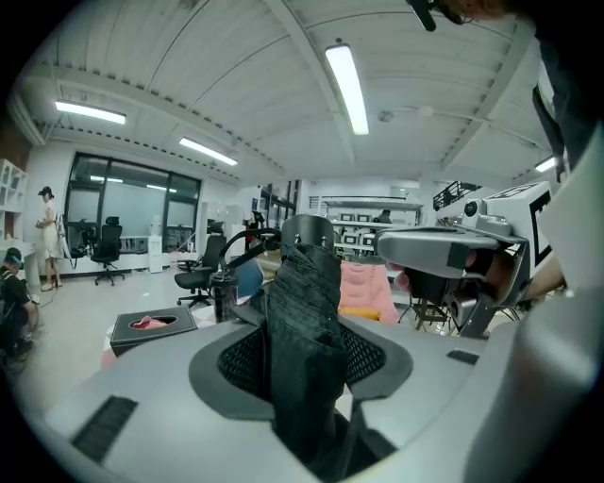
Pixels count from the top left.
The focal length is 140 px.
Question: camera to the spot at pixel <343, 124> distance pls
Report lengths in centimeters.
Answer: 165

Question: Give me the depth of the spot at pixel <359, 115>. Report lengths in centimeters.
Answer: 127

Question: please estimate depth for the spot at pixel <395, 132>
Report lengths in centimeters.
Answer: 173

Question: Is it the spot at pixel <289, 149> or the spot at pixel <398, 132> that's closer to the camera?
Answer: spot at pixel <398, 132>

